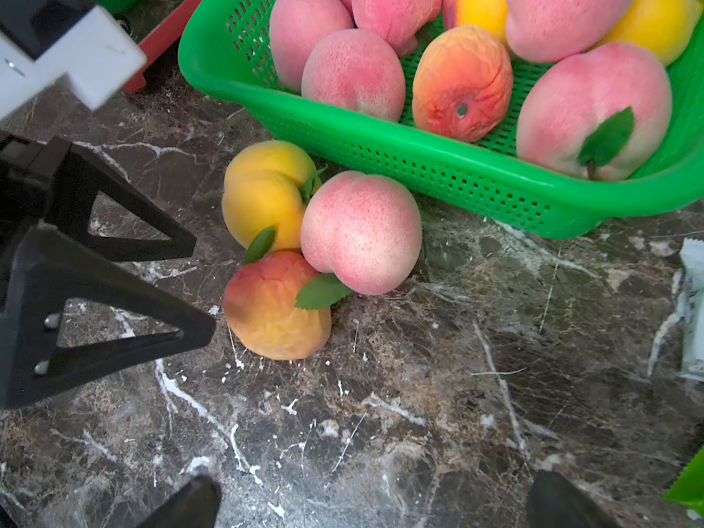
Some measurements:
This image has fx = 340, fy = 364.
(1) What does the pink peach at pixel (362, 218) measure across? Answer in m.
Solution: approximately 0.077 m
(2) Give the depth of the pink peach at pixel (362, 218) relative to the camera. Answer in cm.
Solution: approximately 20.0 cm
